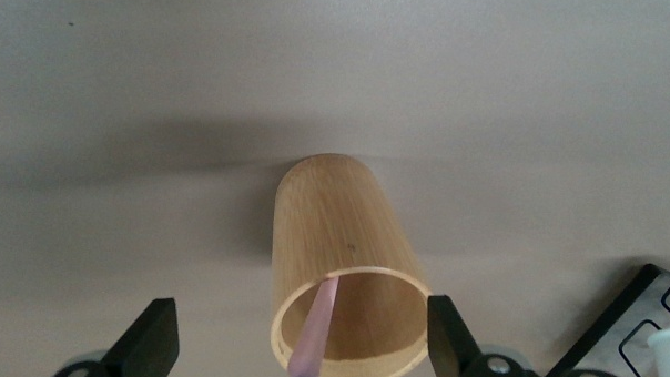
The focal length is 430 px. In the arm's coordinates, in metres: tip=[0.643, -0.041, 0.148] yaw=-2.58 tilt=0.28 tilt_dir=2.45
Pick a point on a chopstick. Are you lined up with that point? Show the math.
Chopstick: pixel (314, 334)
Where the gripper would land: (295, 153)
Error right in the image ≈ 0.004 m
Error up in the image ≈ -0.024 m
Image right, in the arm's axes = (cos(yaw), sin(yaw)) = (cos(-2.58), sin(-2.58)) = (-0.846, -0.533)
Image up, in the arm's axes = (-sin(yaw), cos(yaw)) = (0.533, -0.846)
Move = error right * image right + error up * image up = 0.004 * (-0.846, -0.533) + (-0.024) * (0.533, -0.846) = (-0.016, 0.018) m
New position = tip + move = (0.643, -0.041) + (-0.016, 0.018) = (0.627, -0.023) m
Length of the move = sqrt((-0.016)^2 + 0.018^2) = 0.024 m
Lined up (within 0.02 m)? 0.024 >= 0.02, so no
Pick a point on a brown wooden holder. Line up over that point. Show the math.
Brown wooden holder: pixel (346, 262)
Where the gripper would land: (295, 153)
Error right in the image ≈ 0.020 m
Error up in the image ≈ -0.006 m
Image right, in the arm's axes = (cos(yaw), sin(yaw)) = (cos(-2.58), sin(-2.58)) = (-0.846, -0.533)
Image up, in the arm's axes = (-sin(yaw), cos(yaw)) = (0.533, -0.846)
Move = error right * image right + error up * image up = 0.020 * (-0.846, -0.533) + (-0.006) * (0.533, -0.846) = (-0.020, -0.006) m
New position = tip + move = (0.643, -0.041) + (-0.020, -0.006) = (0.623, -0.047) m
Length of the move = sqrt((-0.020)^2 + (-0.006)^2) = 0.021 m
Lined up before the move (within 0.02 m)? 0.021 >= 0.02, so no
